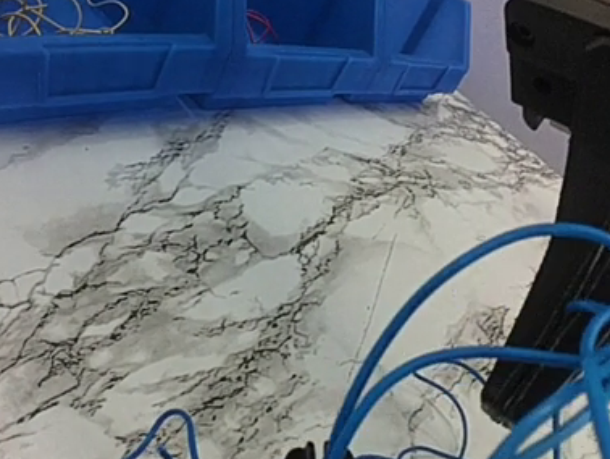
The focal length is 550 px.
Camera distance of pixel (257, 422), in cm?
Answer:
Roughly 20.4 centimetres.
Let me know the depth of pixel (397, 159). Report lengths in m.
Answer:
Roughly 0.421 metres.
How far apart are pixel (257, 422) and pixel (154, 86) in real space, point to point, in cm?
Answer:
Roughly 18.6 centimetres.
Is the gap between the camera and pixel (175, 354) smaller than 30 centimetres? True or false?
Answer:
True.
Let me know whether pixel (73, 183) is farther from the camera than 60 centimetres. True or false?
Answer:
False.
